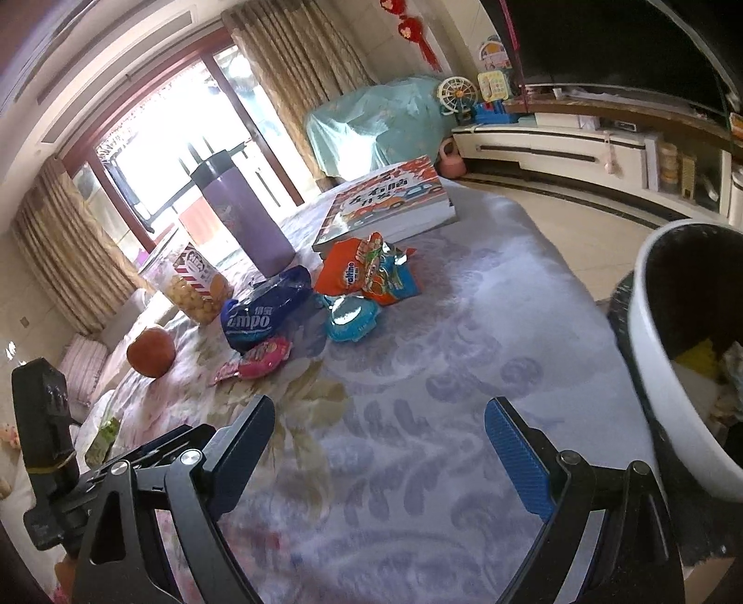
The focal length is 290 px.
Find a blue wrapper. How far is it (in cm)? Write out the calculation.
Position in the image: (251, 319)
Edges: (256, 285), (279, 327)
Apparent size = √((279 - 256)² + (327 - 285)²) = 48 px
Real size ≈ 4.6 cm
Depth = focal length × real size / apparent size = 290 × 4.6 / 48 = 27.8 cm
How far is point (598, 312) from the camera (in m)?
0.127
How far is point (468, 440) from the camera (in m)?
0.122
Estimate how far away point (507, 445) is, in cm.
8.8
